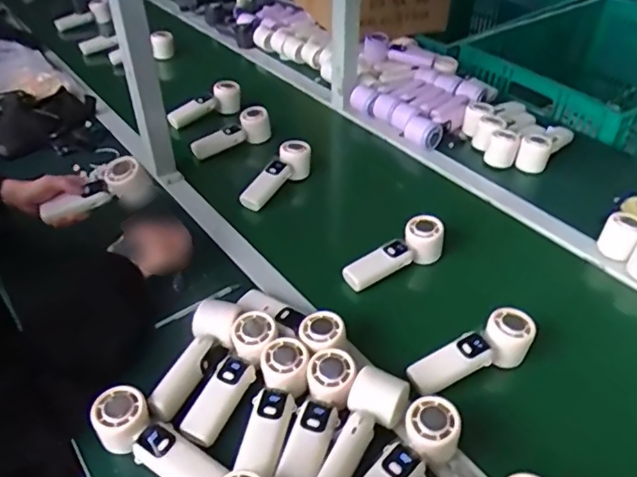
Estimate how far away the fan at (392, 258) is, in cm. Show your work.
Edges: (354, 291), (444, 225)
Actual size ≈ 16.6 cm
Apparent size = sqrt((444 - 354)^2 + (291 - 225)^2) = 112 px
Focal length ≈ 550 px
Depth = focal length * actual size / apparent size = 550 * 16.6 / 112 = 81.5 cm
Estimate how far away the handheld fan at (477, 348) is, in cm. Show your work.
Edges: (421, 394), (533, 320)
Actual size ≈ 16.9 cm
Apparent size = sqrt((533 - 421)^2 + (394 - 320)^2) = 134 px
Depth = focal length * actual size / apparent size = 550 * 16.9 / 134 = 69.4 cm
